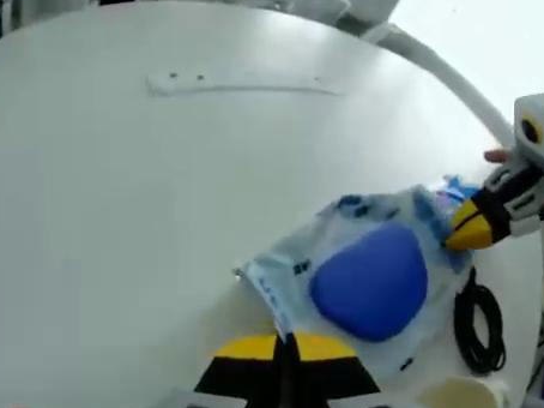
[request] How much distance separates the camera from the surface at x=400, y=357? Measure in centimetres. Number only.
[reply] 13.6
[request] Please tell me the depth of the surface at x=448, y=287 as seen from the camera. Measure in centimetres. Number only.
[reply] 17.8
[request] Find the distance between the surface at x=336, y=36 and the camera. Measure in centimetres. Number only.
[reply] 75.4
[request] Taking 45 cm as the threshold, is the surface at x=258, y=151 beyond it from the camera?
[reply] No
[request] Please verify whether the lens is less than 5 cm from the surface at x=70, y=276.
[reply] No
